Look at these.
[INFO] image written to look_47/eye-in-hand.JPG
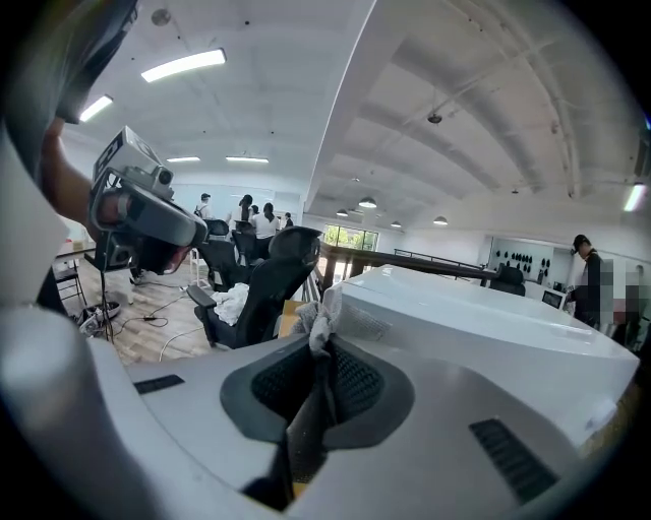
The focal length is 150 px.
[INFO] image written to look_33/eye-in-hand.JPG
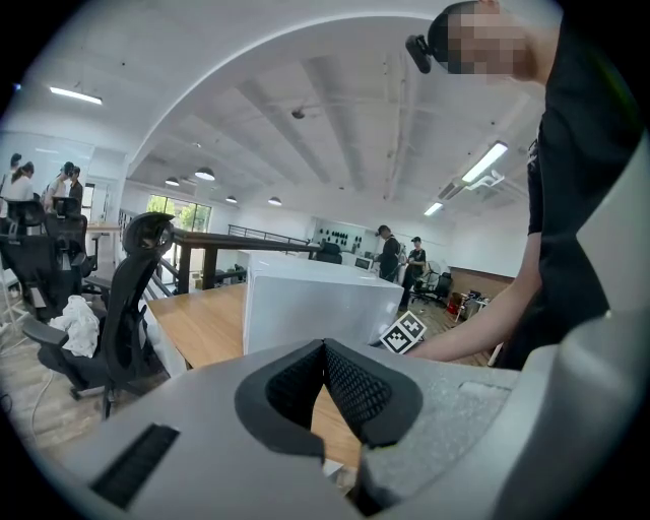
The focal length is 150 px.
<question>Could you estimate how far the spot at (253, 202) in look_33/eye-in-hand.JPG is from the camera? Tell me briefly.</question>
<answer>The camera is 235.1 inches from the spot at (253, 202) in look_33/eye-in-hand.JPG.</answer>
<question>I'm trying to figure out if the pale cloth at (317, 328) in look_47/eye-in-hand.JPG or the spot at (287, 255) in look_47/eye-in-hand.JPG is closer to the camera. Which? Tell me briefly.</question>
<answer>Looks like the pale cloth at (317, 328) in look_47/eye-in-hand.JPG.</answer>
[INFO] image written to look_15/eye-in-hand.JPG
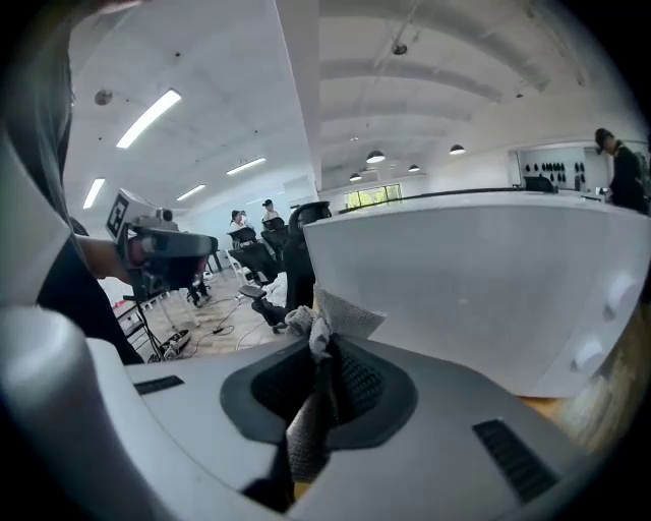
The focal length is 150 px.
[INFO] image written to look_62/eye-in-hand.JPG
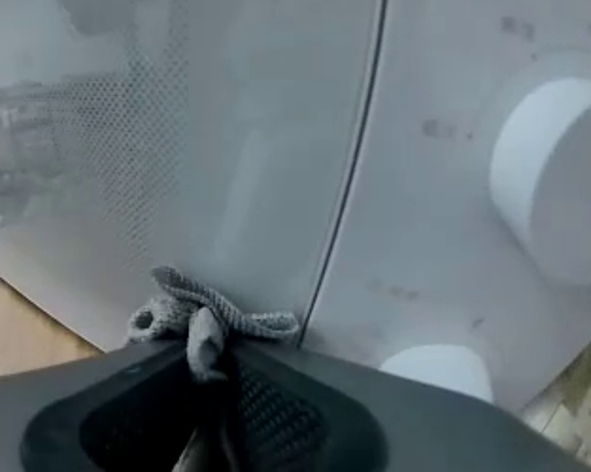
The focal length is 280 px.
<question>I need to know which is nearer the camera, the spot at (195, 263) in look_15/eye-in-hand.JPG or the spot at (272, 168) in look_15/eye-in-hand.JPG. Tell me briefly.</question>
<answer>The nearer one is the spot at (195, 263) in look_15/eye-in-hand.JPG.</answer>
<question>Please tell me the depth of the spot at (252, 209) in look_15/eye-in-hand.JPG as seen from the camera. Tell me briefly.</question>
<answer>Roughly 198.4 inches.</answer>
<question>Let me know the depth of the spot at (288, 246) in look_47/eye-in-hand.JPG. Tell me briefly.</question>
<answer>I'd estimate 26.5 inches.</answer>
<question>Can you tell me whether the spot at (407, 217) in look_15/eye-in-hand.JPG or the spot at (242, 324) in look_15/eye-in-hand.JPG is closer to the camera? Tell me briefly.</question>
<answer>The spot at (407, 217) in look_15/eye-in-hand.JPG, I think.</answer>
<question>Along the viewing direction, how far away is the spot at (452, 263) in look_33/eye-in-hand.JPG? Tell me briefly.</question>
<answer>It's roughly 164.7 inches from the lens.</answer>
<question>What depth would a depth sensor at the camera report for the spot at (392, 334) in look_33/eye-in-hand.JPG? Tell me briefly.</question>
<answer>Maybe 12.7 inches.</answer>
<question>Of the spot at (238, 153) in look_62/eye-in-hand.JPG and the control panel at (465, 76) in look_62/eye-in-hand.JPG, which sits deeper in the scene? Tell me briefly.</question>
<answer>Farther: the spot at (238, 153) in look_62/eye-in-hand.JPG</answer>
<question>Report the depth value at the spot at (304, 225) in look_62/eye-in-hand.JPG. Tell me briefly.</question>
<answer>Maybe 4.0 inches.</answer>
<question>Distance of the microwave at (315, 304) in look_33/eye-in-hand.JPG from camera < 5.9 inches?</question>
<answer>No</answer>
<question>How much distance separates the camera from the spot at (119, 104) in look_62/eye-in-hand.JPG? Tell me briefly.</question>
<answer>3.5 inches or so.</answer>
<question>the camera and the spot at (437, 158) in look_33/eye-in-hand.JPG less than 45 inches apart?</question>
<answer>No</answer>
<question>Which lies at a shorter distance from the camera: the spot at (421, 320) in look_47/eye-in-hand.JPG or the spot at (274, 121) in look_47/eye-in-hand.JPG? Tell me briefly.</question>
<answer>That's the spot at (421, 320) in look_47/eye-in-hand.JPG.</answer>
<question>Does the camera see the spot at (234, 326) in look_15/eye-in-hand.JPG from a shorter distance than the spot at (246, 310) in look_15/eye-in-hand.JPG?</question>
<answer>Yes</answer>
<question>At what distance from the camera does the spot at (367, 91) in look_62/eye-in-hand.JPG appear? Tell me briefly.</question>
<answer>Maybe 3.1 inches.</answer>
